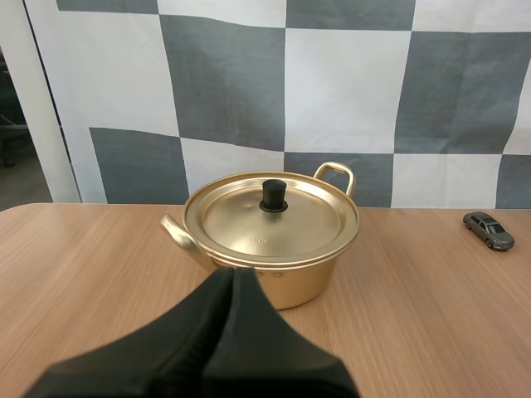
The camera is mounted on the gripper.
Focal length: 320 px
- farthest of the pot and the car: the car
- the car width (real): 0.028 m
- the car measured length: 0.061 m
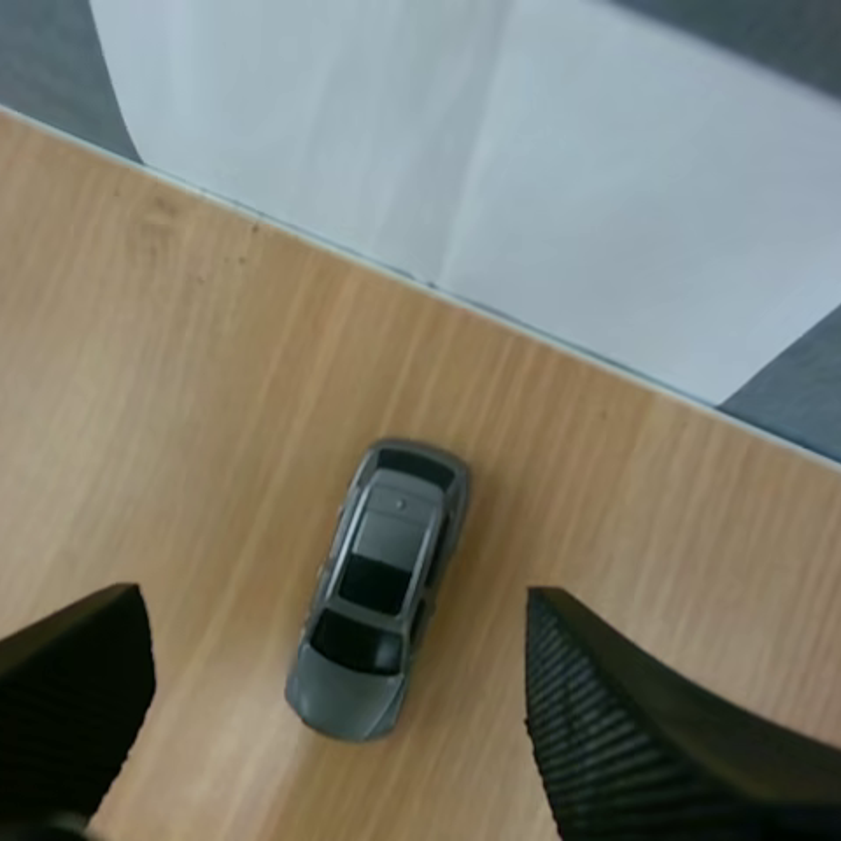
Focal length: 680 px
- the small grey toy car width (real): 0.025 m
- the small grey toy car measured length: 0.066 m
